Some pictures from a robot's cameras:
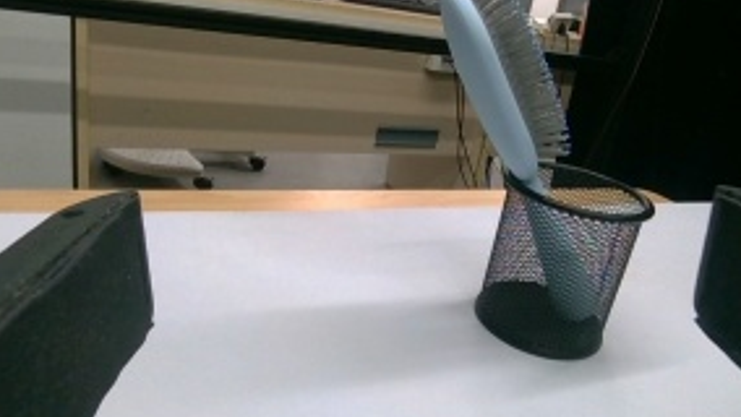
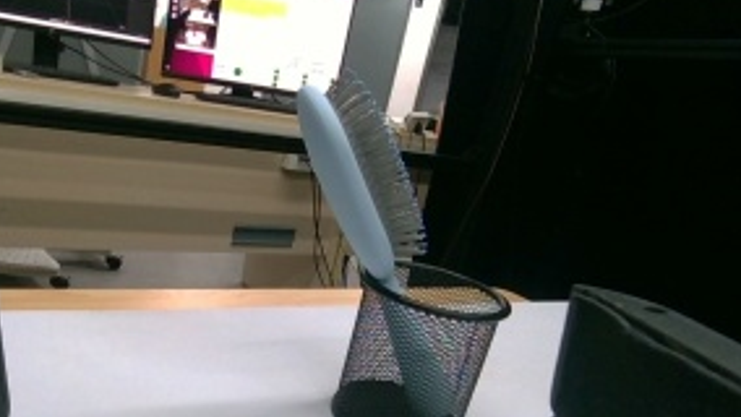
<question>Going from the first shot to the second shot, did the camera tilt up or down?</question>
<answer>up</answer>
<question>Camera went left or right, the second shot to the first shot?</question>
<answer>left</answer>
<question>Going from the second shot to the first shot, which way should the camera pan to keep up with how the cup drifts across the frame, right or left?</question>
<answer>right</answer>
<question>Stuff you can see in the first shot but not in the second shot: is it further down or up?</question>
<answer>down</answer>
